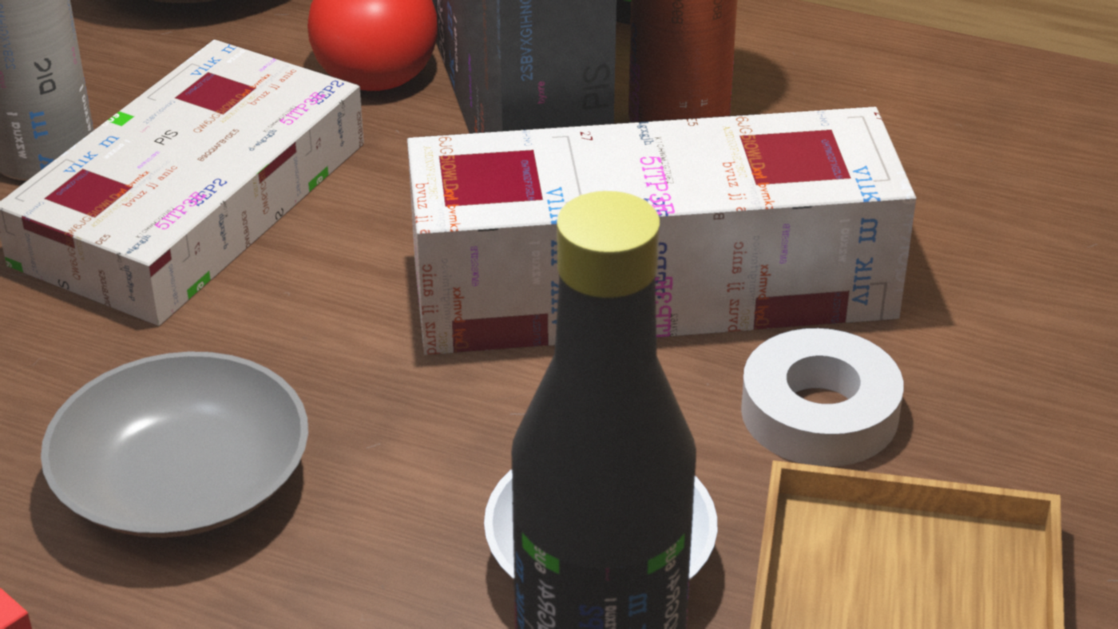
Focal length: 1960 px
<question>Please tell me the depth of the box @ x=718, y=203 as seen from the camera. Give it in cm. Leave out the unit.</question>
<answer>85.4</answer>
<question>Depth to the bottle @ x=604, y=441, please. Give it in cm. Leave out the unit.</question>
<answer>60.3</answer>
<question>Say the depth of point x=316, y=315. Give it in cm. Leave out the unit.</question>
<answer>90.5</answer>
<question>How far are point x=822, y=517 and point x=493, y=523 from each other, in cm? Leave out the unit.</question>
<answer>13.6</answer>
